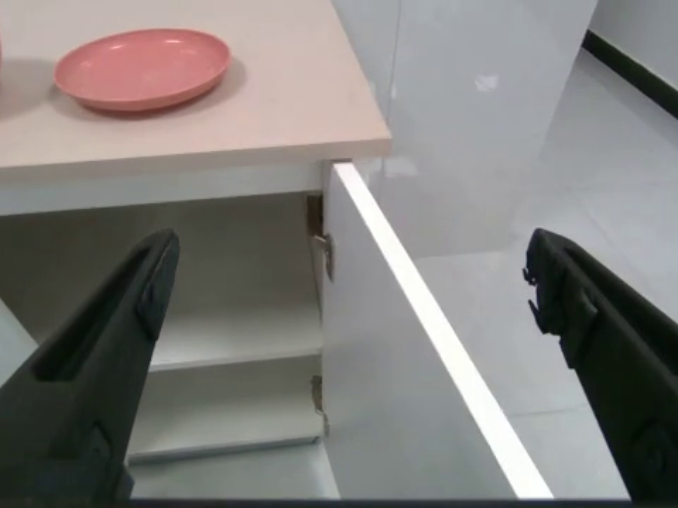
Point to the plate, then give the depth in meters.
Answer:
(141,67), 0.465 meters

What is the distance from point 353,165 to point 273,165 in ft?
0.222

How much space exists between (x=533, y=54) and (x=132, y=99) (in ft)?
2.920

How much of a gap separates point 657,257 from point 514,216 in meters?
0.422

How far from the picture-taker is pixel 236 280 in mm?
729

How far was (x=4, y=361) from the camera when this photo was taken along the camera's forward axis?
0.558 m

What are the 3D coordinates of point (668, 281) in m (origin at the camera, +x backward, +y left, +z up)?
(-1.331, -0.939, -0.079)

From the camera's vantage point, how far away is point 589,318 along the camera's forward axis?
3.76 inches

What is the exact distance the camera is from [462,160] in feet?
3.850

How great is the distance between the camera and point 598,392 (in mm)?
96

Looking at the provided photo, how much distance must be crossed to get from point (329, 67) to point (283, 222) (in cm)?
38.1

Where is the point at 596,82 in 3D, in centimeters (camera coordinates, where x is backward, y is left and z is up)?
(-197.4, -109.1, 73.0)

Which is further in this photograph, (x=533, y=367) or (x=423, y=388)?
(x=533, y=367)

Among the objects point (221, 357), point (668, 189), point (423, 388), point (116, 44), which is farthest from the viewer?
point (668, 189)

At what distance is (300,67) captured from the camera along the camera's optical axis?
46.5 cm

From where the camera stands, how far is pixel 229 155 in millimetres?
362

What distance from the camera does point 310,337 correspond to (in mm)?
666

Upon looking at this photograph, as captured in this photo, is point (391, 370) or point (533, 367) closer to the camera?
point (391, 370)
